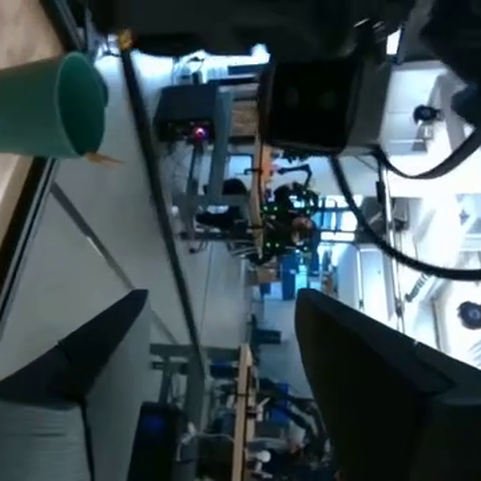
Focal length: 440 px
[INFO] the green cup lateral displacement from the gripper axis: 5.4 inches to the left
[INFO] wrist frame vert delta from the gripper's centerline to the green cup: 1.2 inches up
